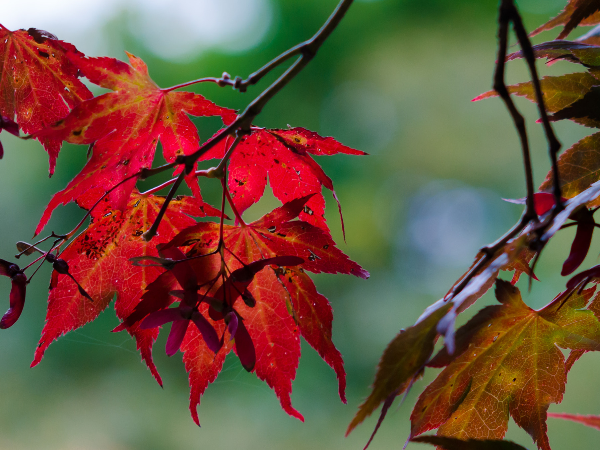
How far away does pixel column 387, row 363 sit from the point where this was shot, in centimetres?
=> 8.9 centimetres
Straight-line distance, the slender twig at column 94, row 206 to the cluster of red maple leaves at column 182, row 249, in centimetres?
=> 2.5 centimetres
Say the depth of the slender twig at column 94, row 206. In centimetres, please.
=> 12.6 centimetres
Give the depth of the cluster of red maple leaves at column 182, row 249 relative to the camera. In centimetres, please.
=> 13.6 centimetres
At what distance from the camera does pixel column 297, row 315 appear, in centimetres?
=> 13.1 centimetres
